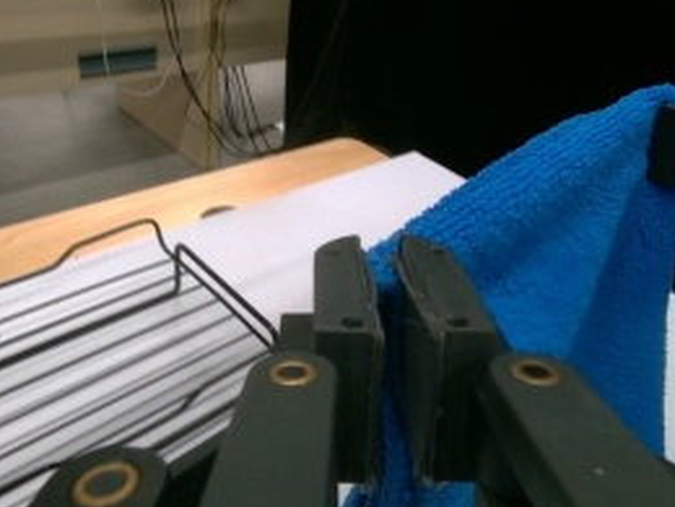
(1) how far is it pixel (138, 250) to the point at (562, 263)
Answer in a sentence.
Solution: As the crow flies, pixel (138, 250) to the point at (562, 263) is 36.1 cm.
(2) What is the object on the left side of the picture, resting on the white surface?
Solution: It is a black wire rack.
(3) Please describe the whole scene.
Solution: In the foreground, the dark jaws of a gripper grasp a blue, textured cloth that extends to the right, where it meets another dark object at the edge of the view. A black wire rack lies to the left on a white surface atop a light wooden table. In the background, dark cables hang near a beige structure above a grey floor, next to a large black area.
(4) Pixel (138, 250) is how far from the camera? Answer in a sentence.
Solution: Pixel (138, 250) appears at a camera distance of 43.8 cm.
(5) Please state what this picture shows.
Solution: The picture shows a dark robotic gripper holding a blue cloth over a table, beside a black wire rack.
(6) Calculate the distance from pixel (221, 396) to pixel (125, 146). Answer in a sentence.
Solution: The estimated distance from pixel (125, 146) to pixel (221, 396) is 169.6 cm.
